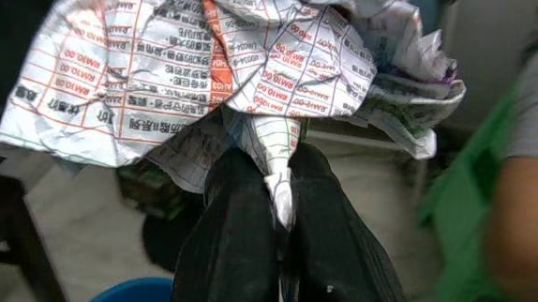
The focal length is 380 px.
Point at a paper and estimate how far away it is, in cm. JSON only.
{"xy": [197, 17], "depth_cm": 9.7}
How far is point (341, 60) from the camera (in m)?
0.097
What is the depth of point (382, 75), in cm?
10.3
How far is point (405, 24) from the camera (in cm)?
9.2
